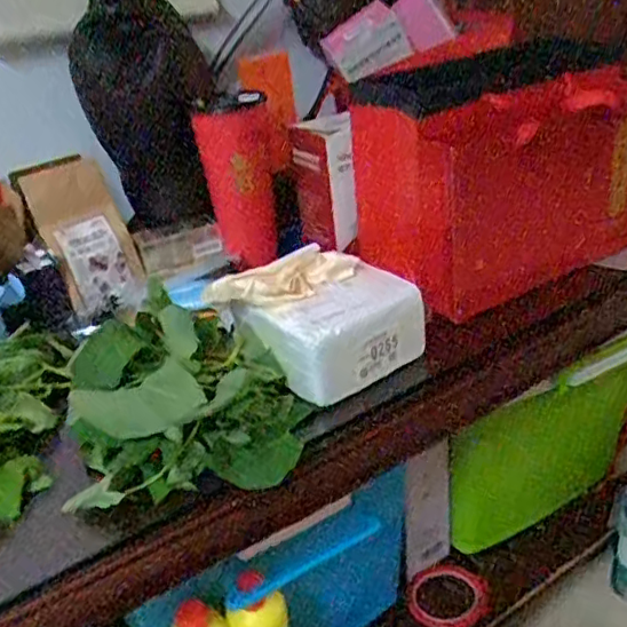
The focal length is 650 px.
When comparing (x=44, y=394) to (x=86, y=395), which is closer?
(x=86, y=395)

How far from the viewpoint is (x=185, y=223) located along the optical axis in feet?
2.959

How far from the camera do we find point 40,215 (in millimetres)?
807

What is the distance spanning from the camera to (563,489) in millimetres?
876

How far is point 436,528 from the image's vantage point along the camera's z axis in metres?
0.882

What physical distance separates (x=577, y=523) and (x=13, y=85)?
97.0 cm

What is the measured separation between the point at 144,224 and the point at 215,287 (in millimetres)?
315

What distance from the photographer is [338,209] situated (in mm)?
828

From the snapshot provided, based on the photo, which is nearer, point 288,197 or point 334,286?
point 334,286

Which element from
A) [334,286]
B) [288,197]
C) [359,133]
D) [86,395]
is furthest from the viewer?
[288,197]

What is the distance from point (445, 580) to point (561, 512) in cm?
18.6

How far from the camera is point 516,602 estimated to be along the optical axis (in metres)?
0.878

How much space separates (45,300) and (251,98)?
357 mm

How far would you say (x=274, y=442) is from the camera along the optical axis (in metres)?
0.570

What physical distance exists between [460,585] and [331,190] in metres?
0.553

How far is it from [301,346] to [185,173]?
1.247ft

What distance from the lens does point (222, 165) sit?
84.1cm

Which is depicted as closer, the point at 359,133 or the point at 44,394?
the point at 44,394

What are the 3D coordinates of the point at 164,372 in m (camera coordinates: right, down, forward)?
(-0.130, 0.051, 0.566)

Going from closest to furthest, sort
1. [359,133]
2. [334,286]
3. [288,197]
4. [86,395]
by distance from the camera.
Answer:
[86,395], [334,286], [359,133], [288,197]

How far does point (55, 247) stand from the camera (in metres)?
0.810

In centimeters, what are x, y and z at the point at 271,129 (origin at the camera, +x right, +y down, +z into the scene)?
(-5.2, -22.9, 81.0)

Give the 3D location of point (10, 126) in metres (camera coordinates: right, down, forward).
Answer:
(-0.419, -0.259, 0.900)
